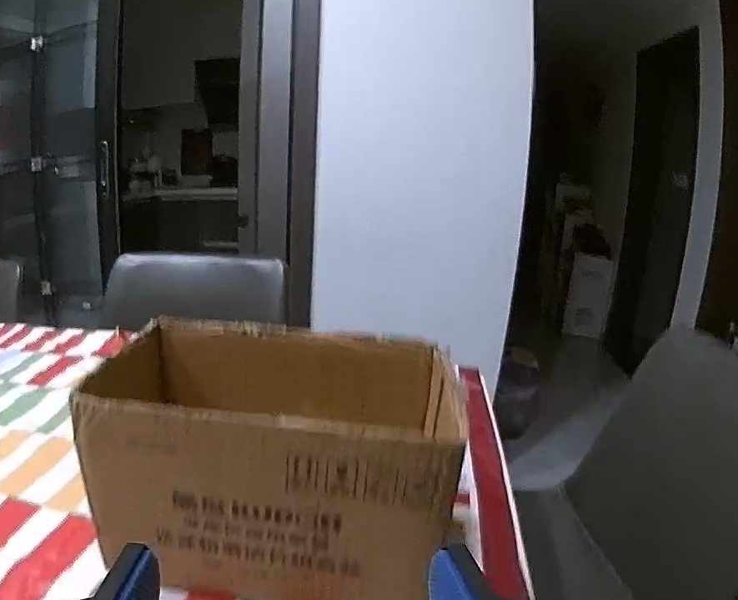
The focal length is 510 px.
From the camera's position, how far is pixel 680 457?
23.75 inches

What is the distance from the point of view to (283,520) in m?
0.269

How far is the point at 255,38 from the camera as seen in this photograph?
1.603 metres

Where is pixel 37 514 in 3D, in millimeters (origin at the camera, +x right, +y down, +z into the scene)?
(-287, 175, 349)

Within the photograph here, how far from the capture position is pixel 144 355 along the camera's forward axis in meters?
0.370

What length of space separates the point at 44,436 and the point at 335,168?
1142 mm

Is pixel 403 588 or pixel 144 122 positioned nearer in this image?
pixel 403 588

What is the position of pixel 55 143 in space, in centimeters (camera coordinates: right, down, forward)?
(-112.1, -65.2, 161.4)

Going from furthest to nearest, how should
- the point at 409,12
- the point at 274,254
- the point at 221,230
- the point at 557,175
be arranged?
1. the point at 557,175
2. the point at 221,230
3. the point at 274,254
4. the point at 409,12

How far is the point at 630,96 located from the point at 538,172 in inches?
40.57

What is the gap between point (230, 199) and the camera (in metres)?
3.543

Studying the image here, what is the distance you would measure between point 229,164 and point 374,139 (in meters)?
2.567

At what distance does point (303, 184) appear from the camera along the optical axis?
4.828ft

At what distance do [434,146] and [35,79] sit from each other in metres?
1.485

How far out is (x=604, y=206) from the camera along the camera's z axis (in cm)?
354.6

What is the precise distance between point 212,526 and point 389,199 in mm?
1266

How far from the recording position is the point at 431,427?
0.379 metres

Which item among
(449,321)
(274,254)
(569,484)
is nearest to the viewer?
(569,484)

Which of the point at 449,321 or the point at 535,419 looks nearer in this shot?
the point at 449,321

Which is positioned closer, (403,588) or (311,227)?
(403,588)

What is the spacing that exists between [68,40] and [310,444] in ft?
6.397

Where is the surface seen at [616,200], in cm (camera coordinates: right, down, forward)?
(180.0, -79.4, 341.4)

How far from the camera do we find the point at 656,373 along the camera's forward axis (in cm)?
71.1
